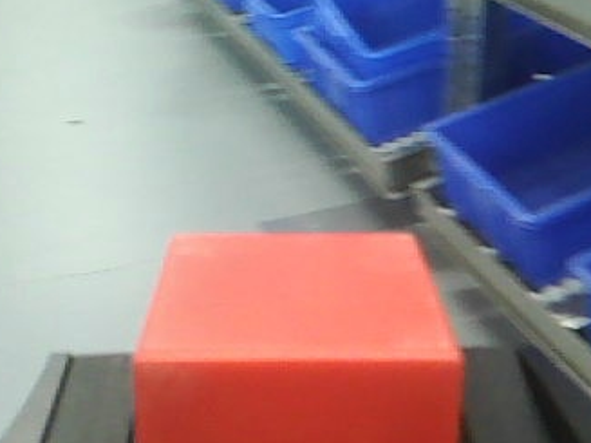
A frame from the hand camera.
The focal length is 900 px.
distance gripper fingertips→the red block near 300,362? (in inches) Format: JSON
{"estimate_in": 1.2}

